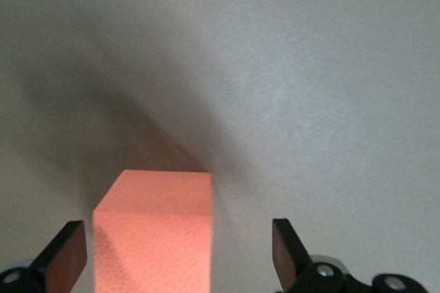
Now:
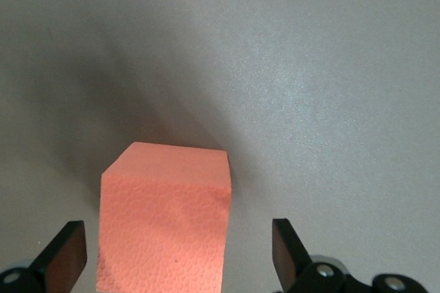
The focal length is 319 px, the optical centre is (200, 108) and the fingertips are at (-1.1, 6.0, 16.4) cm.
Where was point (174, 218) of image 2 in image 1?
[162, 246]
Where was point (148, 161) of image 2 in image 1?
[137, 192]
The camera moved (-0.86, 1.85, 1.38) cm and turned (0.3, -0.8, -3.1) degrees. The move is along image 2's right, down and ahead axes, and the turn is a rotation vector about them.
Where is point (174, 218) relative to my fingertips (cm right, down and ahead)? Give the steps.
Same point in image 1: (162, 246)
Lens distortion: small
With the camera's turn undone = (162, 246) rotated by (-0.3, 0.8, 3.1) degrees = (159, 246)
Shift in y = 246 - 218 = 28 px
Pixels from centre = 246 - 108 = 138 px
Depth = (focal length · move down - pixels from centre · move ahead) / shift = (319 · 1.85 - 138 · 1.38) / 28 = (590.15 - 190.44) / 28 = 399.71 / 28 = 14.3 cm
Right of the camera = (x - centre x) · depth / focal length = (174 - 200) · 14.3 / 319 = -1.2 cm
Down from the camera = (y - centre y) · depth / focal length = (218 - 108) · 14.3 / 319 = 4.9 cm
From the fingertips = (right, down, depth) - fingertips = (-1.2, 4.9, 14.3) - (-1.1, 6.0, 16.4) = (-0.1, -1.1, -2.1) cm
Between the fingers? maybe
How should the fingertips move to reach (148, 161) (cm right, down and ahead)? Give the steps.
Same point in image 1: (137, 192)
Lens distortion: small
With the camera's turn undone = (137, 192) rotated by (-0.3, 0.8, 3.1) degrees = (137, 190)
Shift in y = 190 - 161 = 29 px
Pixels from centre = 190 - 108 = 82 px
Depth = (focal length · move down - pixels from centre · move ahead) / shift = (319 · 1.85 - 82 · 1.38) / 29 = (590.15 - 113.16) / 29 = 476.99 / 29 = 16.4 cm
Right of the camera = (x - centre x) · depth / focal length = (148 - 200) · 16.4 / 319 = -2.7 cm
Down from the camera = (y - centre y) · depth / focal length = (161 - 108) · 16.4 / 319 = 2.7 cm
From the fingertips = (right, down, depth) - fingertips = (-2.7, 2.7, 16.4) - (-1.1, 6.0, 16.4) = (-1.6, -3.3, 0.0) cm
Between the fingers? no
